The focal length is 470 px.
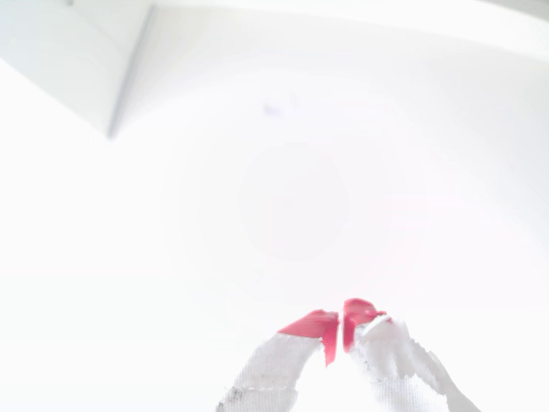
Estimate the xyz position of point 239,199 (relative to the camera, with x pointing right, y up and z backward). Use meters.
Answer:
(-0.016, 0.003, -0.223)

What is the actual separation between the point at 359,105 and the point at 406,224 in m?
0.06

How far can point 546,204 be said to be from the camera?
21.6 centimetres

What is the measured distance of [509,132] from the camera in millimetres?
222

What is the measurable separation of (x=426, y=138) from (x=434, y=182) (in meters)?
0.02

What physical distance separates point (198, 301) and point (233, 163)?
6.8 centimetres

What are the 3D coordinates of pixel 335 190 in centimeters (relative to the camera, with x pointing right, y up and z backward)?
(2.9, 0.8, -22.2)

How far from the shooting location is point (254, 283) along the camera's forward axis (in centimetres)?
21.9

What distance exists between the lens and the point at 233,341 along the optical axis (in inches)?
8.51

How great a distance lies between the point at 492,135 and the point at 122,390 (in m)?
0.23

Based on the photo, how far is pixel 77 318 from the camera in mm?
220

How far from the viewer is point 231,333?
8.53 inches

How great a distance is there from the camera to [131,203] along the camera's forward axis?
0.22 meters

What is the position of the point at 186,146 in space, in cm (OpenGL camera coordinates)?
(-4.3, 2.9, -22.6)

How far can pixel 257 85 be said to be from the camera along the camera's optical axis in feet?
0.75

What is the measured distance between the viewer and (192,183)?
22.4cm

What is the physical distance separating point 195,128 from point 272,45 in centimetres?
5.9

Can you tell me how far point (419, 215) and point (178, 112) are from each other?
0.13 metres
